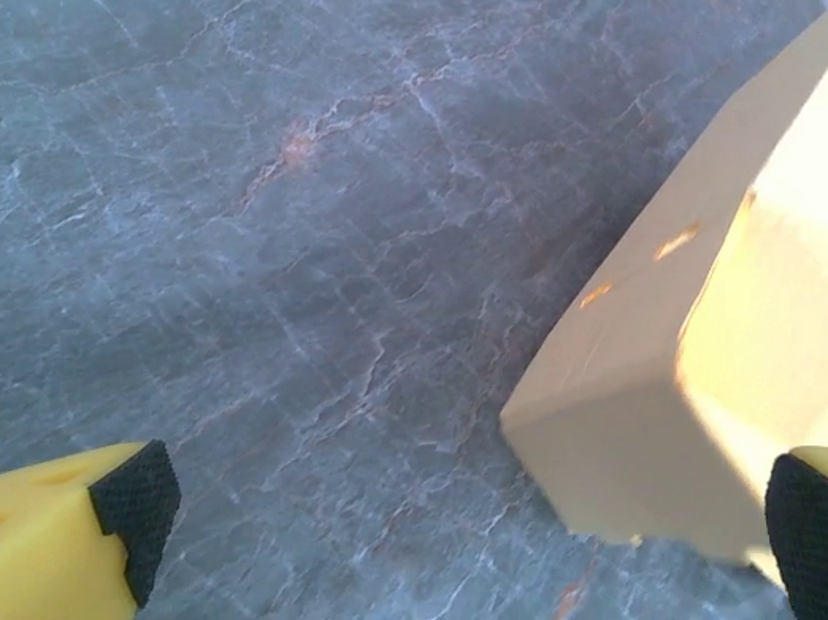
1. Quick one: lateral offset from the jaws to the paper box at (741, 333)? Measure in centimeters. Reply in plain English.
Taken left-right from the claw, the paper box at (741, 333) is located 5.4 cm to the right.
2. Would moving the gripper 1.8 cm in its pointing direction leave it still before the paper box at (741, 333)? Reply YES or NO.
YES
